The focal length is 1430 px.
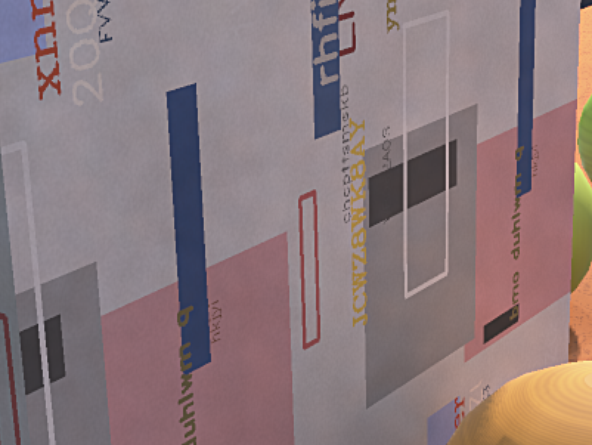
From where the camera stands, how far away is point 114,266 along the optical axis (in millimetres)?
254

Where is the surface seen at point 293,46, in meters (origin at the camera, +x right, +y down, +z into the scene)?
(-0.001, -0.035, 0.288)

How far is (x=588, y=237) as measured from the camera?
1.662ft

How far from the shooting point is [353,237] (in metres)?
0.317

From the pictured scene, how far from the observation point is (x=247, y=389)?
29.3cm

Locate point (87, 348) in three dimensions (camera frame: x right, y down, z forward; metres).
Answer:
(-0.037, 0.022, 0.251)

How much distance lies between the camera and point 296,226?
0.979 ft

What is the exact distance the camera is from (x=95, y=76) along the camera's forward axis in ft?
0.795

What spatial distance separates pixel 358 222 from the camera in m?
0.318

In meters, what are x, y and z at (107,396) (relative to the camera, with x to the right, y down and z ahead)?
(-0.034, 0.032, 0.258)

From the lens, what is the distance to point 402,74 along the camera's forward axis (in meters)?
0.323

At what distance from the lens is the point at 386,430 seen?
34.3 centimetres
